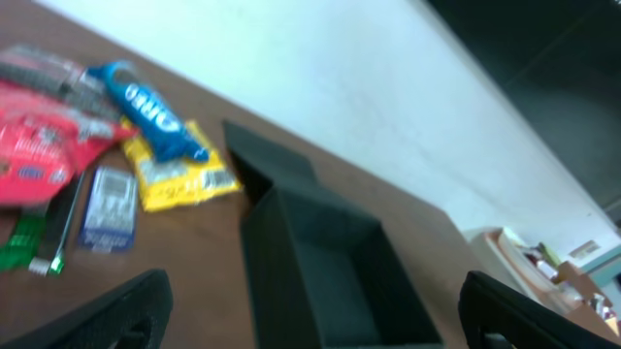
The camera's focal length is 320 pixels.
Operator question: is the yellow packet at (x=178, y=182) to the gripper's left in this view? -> Yes.
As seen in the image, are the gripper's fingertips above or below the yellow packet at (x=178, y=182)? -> Below.
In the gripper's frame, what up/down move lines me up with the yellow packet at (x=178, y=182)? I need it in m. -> 0.080 down
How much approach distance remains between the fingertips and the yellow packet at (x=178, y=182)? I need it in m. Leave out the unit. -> 0.221
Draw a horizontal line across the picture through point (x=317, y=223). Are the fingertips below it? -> Yes.
